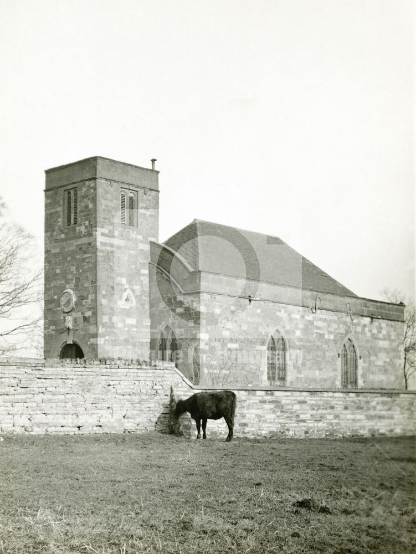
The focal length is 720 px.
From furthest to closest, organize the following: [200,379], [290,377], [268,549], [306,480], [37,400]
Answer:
1. [290,377]
2. [200,379]
3. [37,400]
4. [306,480]
5. [268,549]

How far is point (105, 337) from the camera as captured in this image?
29.3m

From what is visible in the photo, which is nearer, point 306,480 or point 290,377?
point 306,480

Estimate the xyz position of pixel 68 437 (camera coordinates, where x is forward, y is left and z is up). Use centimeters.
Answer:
(2000, 388, -448)

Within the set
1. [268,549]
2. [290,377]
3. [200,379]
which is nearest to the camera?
[268,549]

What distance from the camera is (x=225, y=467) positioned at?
52.1 feet

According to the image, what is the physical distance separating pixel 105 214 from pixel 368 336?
17326 mm

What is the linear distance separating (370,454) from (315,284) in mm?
20793

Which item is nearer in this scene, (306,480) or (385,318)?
(306,480)

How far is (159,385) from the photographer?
2341cm

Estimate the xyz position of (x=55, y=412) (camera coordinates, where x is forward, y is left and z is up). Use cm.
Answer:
(2083, 443, -394)

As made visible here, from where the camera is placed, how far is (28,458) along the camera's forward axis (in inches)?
631

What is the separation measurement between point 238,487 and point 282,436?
430 inches

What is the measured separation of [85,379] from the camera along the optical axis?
21688mm

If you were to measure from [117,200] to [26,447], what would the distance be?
14.8m

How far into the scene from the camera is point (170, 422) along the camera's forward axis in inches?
912

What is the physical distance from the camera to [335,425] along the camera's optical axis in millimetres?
25875

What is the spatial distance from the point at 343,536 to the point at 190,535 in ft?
7.49

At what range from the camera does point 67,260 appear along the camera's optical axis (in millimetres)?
30469

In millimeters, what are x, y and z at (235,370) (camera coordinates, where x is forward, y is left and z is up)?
(30750, -1165, -4028)

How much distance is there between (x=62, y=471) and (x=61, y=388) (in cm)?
671

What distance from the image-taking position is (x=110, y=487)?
43.5 feet

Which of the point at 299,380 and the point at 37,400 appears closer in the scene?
the point at 37,400
